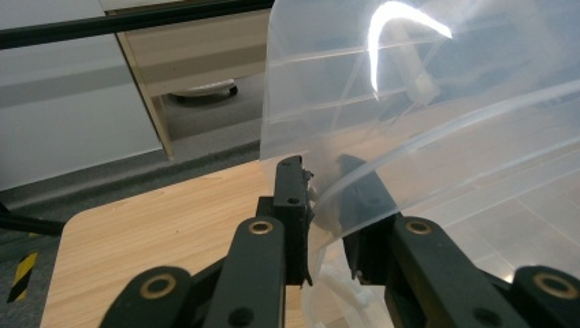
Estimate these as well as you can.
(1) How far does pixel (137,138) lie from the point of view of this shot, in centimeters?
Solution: 135.1 cm
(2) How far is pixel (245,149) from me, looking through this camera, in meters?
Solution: 1.496 m
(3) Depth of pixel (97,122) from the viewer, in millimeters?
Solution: 1241 mm
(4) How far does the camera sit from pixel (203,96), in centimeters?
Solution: 194.1 cm
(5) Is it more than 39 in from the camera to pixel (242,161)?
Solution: Yes
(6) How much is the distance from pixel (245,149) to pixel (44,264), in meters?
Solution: 0.894 m
